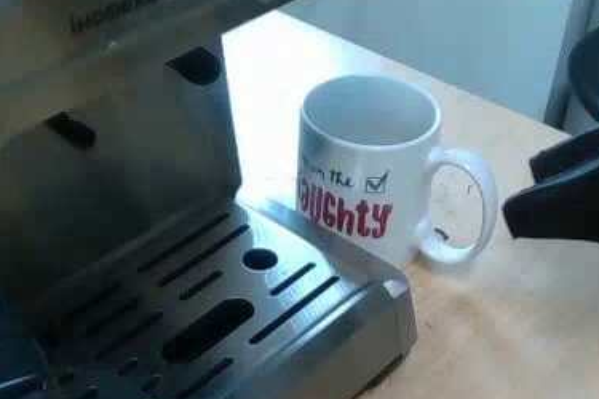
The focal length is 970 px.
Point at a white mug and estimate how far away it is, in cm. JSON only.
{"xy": [371, 155], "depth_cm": 51.6}
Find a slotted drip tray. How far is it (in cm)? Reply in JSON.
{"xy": [155, 335], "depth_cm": 45.9}
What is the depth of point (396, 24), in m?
1.545
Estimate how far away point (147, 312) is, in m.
0.472
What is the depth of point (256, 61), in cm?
77.5
